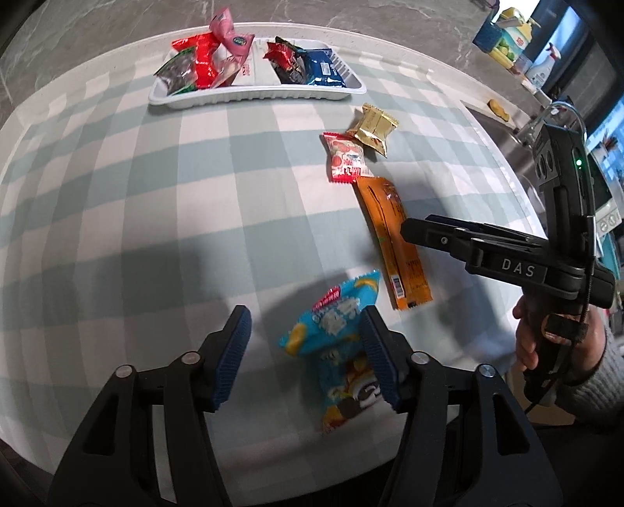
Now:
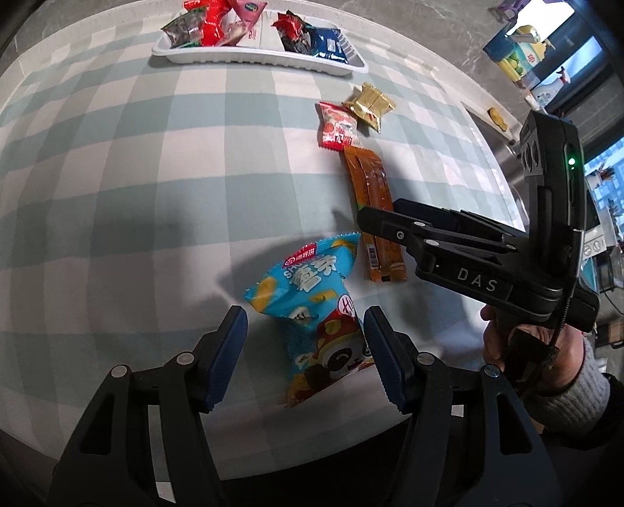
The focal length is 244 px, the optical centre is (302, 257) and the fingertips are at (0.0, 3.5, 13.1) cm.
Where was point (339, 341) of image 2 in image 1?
[367, 376]
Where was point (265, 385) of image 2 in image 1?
[303, 418]
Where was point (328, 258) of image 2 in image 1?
[352, 301]
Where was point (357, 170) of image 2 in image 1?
[371, 201]
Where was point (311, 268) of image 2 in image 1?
[337, 313]
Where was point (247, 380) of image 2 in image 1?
[286, 415]
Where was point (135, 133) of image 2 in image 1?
[147, 190]
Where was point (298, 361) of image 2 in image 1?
[331, 394]
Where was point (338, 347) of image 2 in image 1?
[367, 381]
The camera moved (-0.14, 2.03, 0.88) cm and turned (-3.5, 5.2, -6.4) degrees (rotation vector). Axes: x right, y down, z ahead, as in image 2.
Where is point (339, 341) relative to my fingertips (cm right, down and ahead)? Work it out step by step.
Same point in image 1: (367, 376)
Lens distortion: too large to triangulate
Depth ~ 11.7 cm
Right of the camera ~ 1.9 cm
Down from the camera ~ 4.3 cm
Offset = (right, down, depth) - fingertips = (1.9, 4.3, 11.7) - (0.0, 3.5, 13.1) = (1.9, 0.8, -1.4) cm
If I closed now, would that point be between the fingertips? yes
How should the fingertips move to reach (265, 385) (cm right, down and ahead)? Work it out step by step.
Same point in image 1: (303, 418)
Lens distortion: too large to triangulate
Depth ~ 14.2 cm
Right of the camera ~ -2.4 cm
Down from the camera ~ 8.3 cm
Offset = (right, down, depth) - fingertips = (-2.4, 8.3, 14.2) - (0.0, 3.5, 13.1) = (-2.4, 4.8, 1.1) cm
If I closed now, would that point be between the fingertips? no
